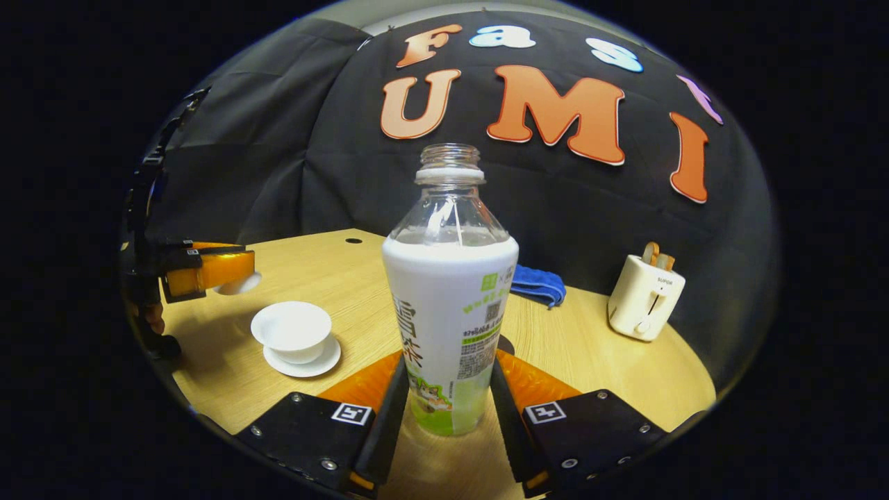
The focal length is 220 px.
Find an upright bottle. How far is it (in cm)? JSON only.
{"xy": [450, 291], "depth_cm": 7.9}
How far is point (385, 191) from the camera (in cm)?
70.2
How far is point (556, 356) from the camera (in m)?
0.288
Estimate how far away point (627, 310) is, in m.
0.318
